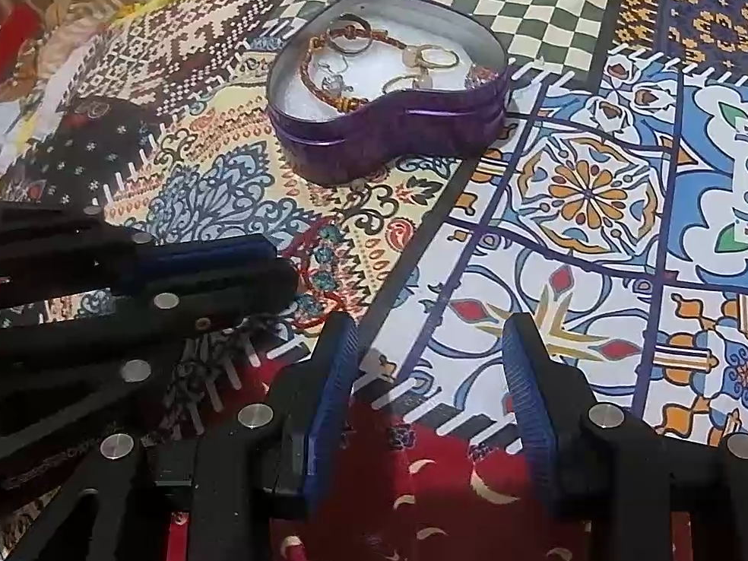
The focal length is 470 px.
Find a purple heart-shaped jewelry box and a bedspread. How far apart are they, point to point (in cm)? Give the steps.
Purple heart-shaped jewelry box: pixel (339, 150), depth ≈ 17.5 cm
Bedspread: pixel (698, 211), depth ≈ 16.5 cm
Offset in the image plane ≈ 14.4 cm
Depth offset = 17.5 - 16.5 = 1.0 cm
Straight-line distance = √(offset in the image plane² + depth offset²) = √(14.4² + 1.0²) = 14.4 cm
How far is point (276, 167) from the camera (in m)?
0.196
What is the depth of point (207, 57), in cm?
28.2
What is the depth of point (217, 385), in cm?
13.7
